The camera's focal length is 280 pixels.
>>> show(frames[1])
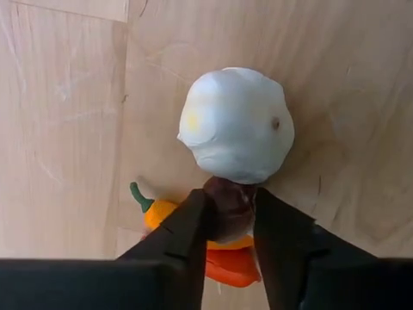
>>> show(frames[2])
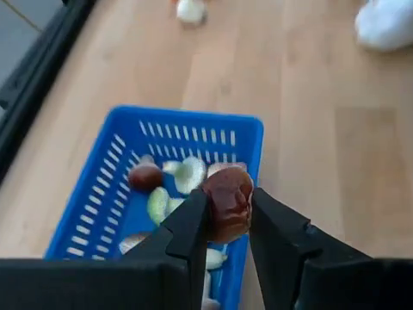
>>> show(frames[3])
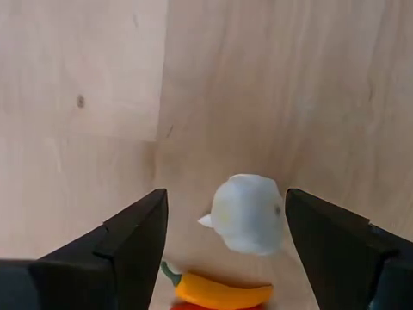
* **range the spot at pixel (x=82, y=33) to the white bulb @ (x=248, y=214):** 4.1 inches
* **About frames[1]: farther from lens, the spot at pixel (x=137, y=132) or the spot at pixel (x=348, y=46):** the spot at pixel (x=137, y=132)
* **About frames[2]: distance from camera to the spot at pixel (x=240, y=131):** 7.5 inches
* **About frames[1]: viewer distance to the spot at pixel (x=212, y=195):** 3.9 inches
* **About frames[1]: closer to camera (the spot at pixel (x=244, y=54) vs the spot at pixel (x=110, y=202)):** the spot at pixel (x=244, y=54)
